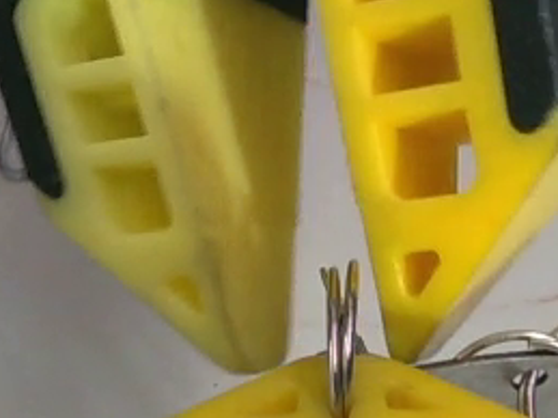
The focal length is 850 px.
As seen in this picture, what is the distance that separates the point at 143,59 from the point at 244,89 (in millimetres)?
23

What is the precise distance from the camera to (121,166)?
0.380ft

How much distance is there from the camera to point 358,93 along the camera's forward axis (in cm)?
9.6

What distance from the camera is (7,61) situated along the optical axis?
11.5 cm

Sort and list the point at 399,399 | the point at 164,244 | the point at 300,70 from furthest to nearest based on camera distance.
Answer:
1. the point at 300,70
2. the point at 164,244
3. the point at 399,399

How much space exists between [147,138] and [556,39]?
5.3 centimetres

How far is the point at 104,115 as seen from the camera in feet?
0.38

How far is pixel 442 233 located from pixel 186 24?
0.150 feet

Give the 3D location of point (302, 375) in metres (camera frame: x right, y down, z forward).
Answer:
(0.003, 0.017, 0.088)

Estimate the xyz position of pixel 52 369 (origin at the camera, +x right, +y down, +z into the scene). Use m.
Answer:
(-0.088, 0.061, 0.349)

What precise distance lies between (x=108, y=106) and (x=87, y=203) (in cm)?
1.3

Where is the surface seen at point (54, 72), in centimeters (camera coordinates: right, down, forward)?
(-2.9, -1.8, 11.2)

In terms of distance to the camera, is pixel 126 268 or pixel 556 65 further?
pixel 126 268

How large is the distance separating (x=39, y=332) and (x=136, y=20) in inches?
10.85

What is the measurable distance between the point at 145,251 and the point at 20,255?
0.29m

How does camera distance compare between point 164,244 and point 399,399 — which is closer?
point 399,399

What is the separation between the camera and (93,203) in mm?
116

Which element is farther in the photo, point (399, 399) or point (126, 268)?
point (126, 268)

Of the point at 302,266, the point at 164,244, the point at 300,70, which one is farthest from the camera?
the point at 302,266

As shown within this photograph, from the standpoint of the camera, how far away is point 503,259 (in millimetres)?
102

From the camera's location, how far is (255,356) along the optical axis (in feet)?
0.39

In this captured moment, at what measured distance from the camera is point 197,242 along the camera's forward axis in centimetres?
11.3

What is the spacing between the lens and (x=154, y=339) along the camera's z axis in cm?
34.4
